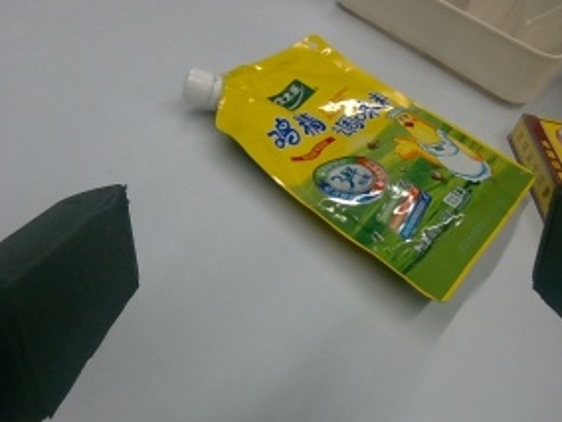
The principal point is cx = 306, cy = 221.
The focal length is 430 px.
In the camera's frame, with x right, y down, z forward, what is the (x, y, z) position of the yellow sauce pouch in cm?
(5.9, -1.7, 23.5)
